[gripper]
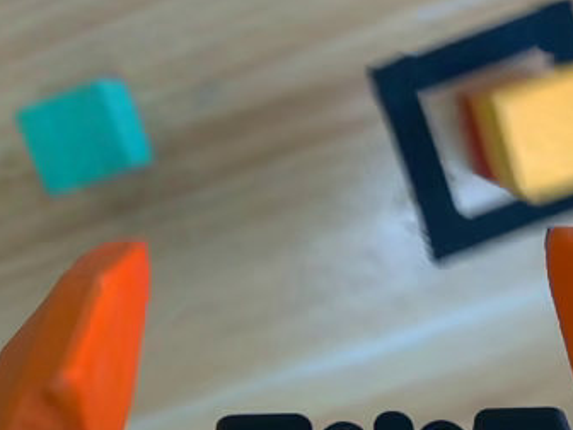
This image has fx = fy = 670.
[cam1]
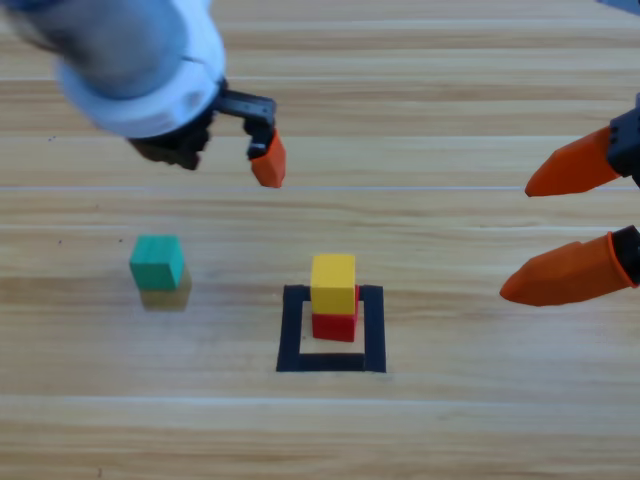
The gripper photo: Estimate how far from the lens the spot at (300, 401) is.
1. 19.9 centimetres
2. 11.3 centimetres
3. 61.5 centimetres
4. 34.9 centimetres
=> 4
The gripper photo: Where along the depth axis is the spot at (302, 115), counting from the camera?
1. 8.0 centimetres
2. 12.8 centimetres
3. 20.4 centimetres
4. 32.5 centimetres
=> 4
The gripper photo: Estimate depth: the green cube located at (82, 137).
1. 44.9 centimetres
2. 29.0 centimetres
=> 2
